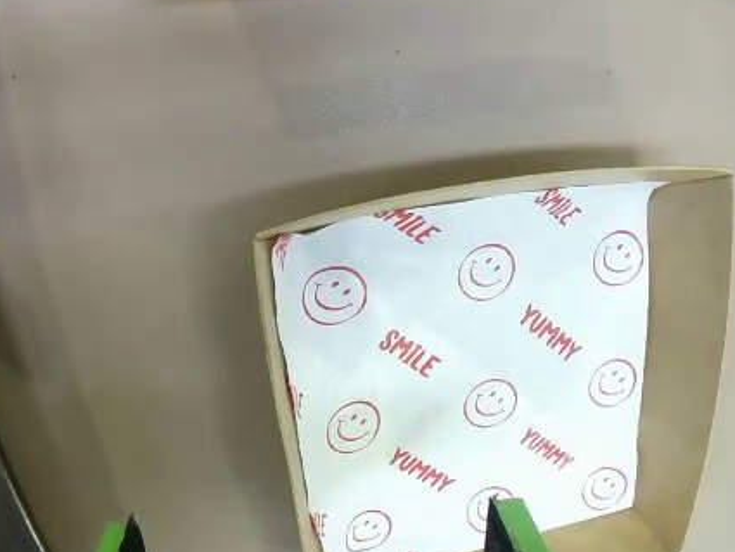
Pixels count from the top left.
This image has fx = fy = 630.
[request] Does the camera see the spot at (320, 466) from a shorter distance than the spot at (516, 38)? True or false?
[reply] False
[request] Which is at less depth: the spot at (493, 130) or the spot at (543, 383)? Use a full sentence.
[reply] Looking at the spot at (493, 130) and the spot at (543, 383), the camera sits closer to the spot at (493, 130).
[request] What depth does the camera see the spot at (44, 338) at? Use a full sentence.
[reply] The picture puts the spot at (44, 338) at a depth of 16.4 centimetres.
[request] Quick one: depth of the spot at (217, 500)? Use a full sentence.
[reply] Measured from the camera, the spot at (217, 500) is 18.9 centimetres away.
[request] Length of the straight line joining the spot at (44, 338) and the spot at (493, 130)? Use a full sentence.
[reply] The vector from the spot at (44, 338) to the spot at (493, 130) has a length of 14.1 centimetres.
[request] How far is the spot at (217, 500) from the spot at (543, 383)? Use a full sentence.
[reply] The spot at (217, 500) and the spot at (543, 383) sit about 11.3 centimetres from each other.
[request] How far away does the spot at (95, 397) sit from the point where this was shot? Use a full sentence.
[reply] The estimated depth of the spot at (95, 397) from the camera is 17.2 centimetres.
